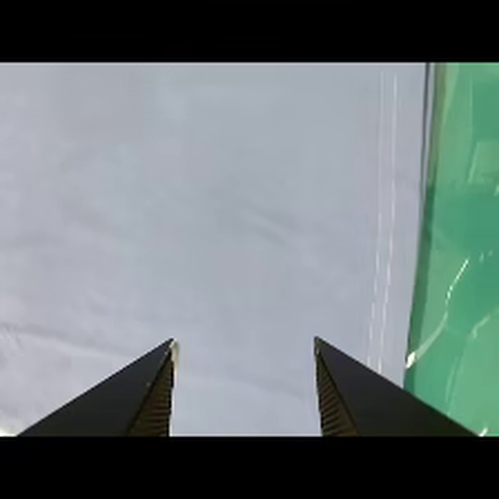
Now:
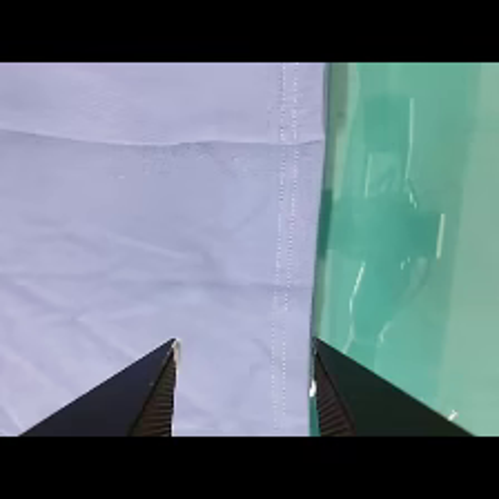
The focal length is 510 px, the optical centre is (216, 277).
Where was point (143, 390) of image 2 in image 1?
on the gripper
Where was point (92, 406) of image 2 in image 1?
on the gripper
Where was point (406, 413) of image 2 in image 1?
on the gripper
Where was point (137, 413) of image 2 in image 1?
on the gripper
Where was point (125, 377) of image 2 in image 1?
on the gripper
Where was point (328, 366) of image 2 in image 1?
on the gripper
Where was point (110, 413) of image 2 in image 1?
on the gripper
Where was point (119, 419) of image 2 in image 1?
on the gripper
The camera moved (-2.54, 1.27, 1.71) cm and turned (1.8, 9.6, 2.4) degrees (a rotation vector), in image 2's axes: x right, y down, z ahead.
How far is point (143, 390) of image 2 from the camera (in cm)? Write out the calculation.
Same point in image 1: it moves with the camera, so can't triangulate
Depth by eye ≈ 12.6 cm
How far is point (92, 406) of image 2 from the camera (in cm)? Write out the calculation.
Same point in image 1: it moves with the camera, so can't triangulate
Depth by eye ≈ 11.5 cm
